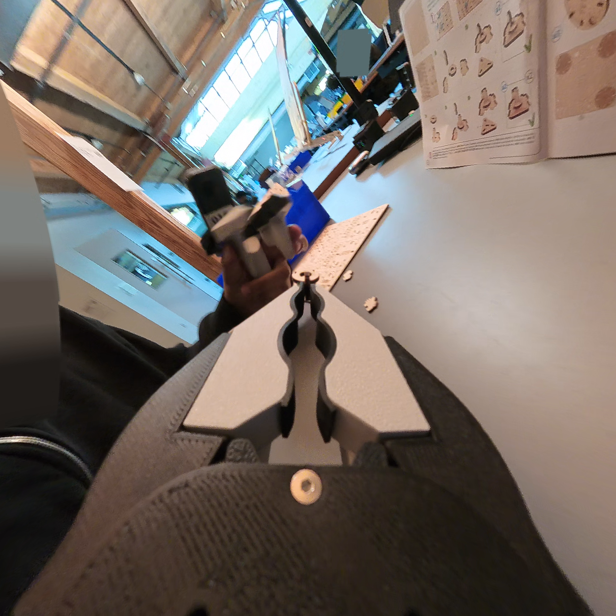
Question: What's the distance between the plywood sheet at (346, 240) and the spot at (542, 281) (millimeters)? Format: JSON
Answer: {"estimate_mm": 288}

Question: Of the grey table at (466, 300) and the plywood sheet at (346, 240), which is a longer way from the camera? Format: JSON
Answer: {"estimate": "plywood sheet"}

Question: In this picture, how far from the camera is the spot at (225, 385) (millimeters)? Format: JSON
Answer: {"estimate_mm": 75}

